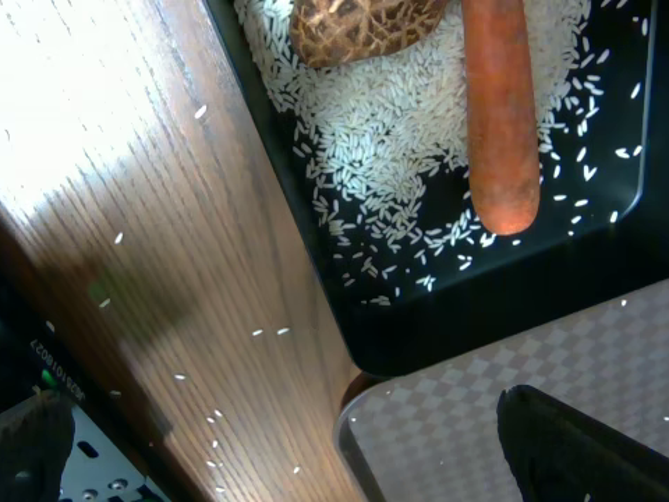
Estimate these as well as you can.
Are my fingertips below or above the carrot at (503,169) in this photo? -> below
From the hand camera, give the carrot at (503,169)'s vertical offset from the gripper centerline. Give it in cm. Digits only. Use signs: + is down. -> -2.0
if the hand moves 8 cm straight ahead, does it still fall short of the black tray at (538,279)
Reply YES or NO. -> YES
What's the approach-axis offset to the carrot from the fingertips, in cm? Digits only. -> 11.4
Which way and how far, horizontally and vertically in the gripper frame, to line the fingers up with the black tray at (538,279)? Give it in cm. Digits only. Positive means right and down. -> (+13.7, +4.9)
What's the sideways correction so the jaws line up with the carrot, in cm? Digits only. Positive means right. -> +9.2
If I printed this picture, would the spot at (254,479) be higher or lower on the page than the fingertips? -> lower
